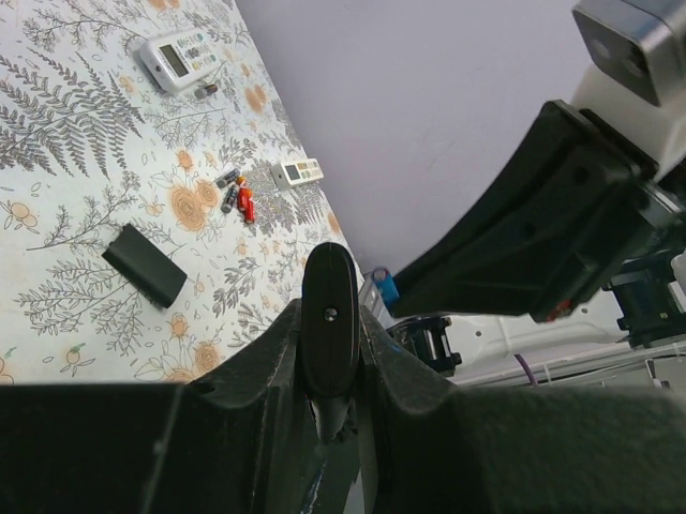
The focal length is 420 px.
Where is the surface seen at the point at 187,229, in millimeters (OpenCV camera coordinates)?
(-134, -28, 380)

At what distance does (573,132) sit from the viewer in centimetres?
18.8

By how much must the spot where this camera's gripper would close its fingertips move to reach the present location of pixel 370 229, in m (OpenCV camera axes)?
(0.069, -0.077, 0.646)

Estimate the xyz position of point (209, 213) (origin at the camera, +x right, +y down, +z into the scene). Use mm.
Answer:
(-125, -47, 419)

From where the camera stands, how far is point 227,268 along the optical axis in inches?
16.35

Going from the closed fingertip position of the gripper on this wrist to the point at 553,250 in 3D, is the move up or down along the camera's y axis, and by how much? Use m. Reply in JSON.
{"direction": "up", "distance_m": 0.023}

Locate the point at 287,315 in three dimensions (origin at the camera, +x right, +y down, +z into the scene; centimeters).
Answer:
(-1.4, 1.6, 12.5)

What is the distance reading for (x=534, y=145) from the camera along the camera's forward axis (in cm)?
19.9

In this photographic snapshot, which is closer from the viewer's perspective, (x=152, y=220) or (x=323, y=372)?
(x=323, y=372)

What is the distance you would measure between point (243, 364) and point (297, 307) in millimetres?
45

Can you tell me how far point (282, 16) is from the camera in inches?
27.79

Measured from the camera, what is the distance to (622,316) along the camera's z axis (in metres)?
0.460

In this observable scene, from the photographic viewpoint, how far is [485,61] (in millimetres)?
655

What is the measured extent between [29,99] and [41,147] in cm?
3.6

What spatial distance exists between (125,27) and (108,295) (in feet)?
0.909

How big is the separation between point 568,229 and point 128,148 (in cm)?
33.1

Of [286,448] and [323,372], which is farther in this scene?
[323,372]

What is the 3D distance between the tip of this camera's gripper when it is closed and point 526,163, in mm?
125

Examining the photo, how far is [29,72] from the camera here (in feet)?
0.942

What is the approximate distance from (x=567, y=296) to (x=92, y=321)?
28.1cm

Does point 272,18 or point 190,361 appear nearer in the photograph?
point 190,361

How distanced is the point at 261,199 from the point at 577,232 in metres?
0.397

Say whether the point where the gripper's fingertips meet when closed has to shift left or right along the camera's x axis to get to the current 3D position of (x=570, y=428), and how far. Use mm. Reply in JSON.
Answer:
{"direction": "right", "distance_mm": 20}

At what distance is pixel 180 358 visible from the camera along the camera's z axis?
323mm

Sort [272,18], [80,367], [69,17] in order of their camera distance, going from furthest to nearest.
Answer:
1. [272,18]
2. [69,17]
3. [80,367]

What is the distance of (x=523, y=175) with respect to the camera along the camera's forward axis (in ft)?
0.662

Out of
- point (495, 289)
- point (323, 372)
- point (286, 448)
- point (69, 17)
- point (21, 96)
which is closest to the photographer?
point (286, 448)
